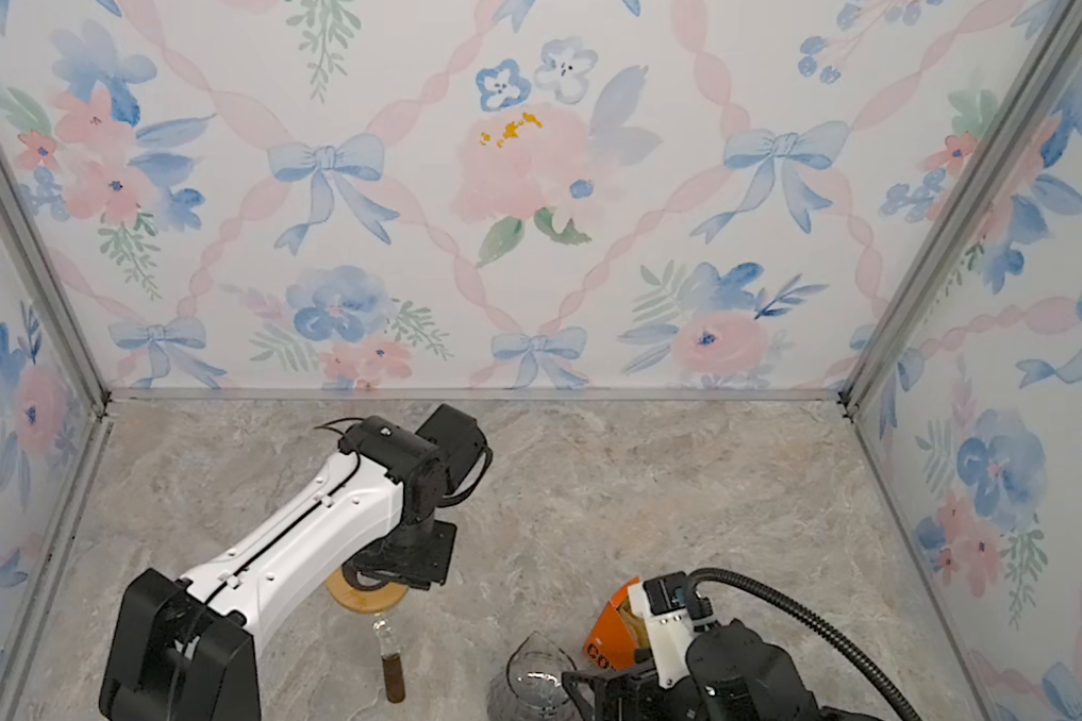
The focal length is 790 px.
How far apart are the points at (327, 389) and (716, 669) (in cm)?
85.3
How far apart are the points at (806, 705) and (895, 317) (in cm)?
80.4
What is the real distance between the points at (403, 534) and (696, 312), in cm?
69.4
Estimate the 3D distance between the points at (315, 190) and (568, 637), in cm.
65.3
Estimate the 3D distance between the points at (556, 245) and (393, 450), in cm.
57.2
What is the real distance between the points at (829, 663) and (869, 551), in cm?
19.4
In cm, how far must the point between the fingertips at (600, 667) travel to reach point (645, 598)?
11.7
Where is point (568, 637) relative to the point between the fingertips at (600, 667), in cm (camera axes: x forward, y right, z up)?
20.9, 0.5, -1.3
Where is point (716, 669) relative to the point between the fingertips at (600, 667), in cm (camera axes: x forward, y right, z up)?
-20.2, 4.0, 4.7
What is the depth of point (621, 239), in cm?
108.5
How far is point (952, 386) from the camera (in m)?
1.067
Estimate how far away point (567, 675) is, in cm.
73.6
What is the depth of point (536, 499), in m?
1.128
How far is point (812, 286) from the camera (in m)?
1.147
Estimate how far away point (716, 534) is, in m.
1.090
